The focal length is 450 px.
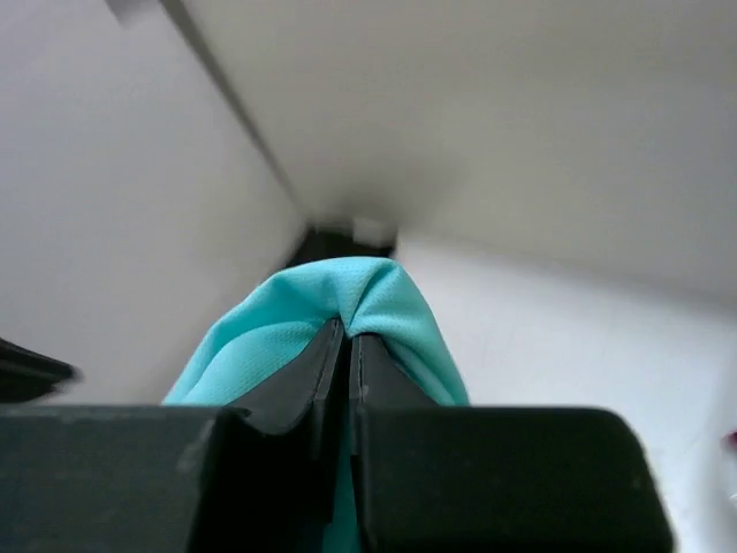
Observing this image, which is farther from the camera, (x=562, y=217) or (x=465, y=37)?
(x=562, y=217)

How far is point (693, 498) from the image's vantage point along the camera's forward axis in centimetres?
45.5

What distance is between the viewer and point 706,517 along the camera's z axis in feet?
1.451

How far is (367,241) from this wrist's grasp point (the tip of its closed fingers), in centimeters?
75.6

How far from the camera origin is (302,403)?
81 millimetres

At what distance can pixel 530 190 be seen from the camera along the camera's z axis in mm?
612

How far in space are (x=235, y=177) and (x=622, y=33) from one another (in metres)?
0.682

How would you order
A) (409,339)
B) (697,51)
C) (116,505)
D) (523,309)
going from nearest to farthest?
(116,505) < (409,339) < (697,51) < (523,309)

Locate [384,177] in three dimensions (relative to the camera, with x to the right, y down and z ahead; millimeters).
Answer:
(26, -182, 779)

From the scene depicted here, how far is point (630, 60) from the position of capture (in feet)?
1.356

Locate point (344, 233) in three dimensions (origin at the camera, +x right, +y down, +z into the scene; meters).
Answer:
(-0.050, -0.104, 0.938)

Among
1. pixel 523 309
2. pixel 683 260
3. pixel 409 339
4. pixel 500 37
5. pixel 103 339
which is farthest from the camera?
pixel 103 339

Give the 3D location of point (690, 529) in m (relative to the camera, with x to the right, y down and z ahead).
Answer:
(0.318, 0.243, 0.442)

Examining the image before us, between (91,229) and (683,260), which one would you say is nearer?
(683,260)

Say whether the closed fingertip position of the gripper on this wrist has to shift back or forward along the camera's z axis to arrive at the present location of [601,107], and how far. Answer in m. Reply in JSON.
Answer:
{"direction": "forward", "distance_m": 0.314}

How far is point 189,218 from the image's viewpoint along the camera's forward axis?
822mm

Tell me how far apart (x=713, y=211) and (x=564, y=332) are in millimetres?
225

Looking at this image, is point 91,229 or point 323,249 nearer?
point 91,229

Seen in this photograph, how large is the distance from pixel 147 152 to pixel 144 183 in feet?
0.167

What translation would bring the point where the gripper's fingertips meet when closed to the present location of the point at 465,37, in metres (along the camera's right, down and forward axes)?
(0.112, -0.284, 0.337)

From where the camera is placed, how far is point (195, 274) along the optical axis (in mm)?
863

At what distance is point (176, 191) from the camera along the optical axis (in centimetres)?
78.9

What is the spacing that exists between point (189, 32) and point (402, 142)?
40.3 cm

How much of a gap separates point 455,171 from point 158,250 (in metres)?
0.527

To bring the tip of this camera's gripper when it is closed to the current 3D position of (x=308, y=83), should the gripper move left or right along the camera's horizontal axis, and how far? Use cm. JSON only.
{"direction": "left", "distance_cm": 8.8}

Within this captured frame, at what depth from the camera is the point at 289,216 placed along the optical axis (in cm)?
101.3

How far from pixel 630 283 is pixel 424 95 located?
0.385 m
